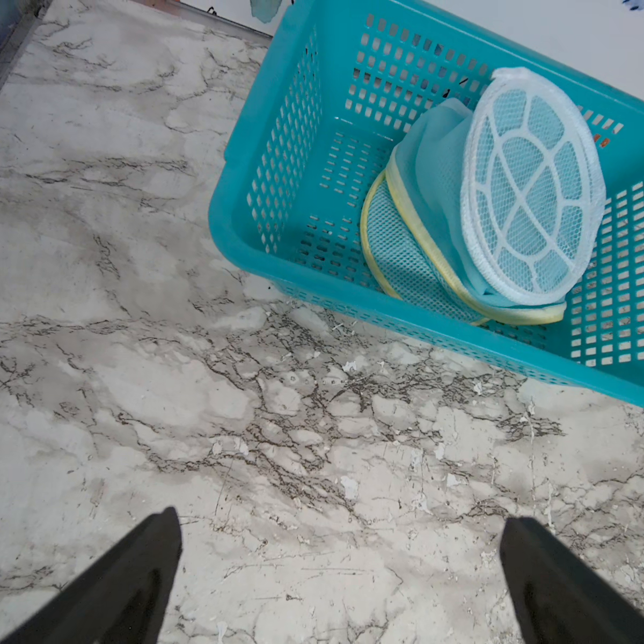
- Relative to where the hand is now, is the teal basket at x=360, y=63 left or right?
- Right.
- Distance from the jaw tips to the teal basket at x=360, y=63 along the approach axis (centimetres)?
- 33.2 cm.
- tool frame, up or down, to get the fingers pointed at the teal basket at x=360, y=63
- Up.
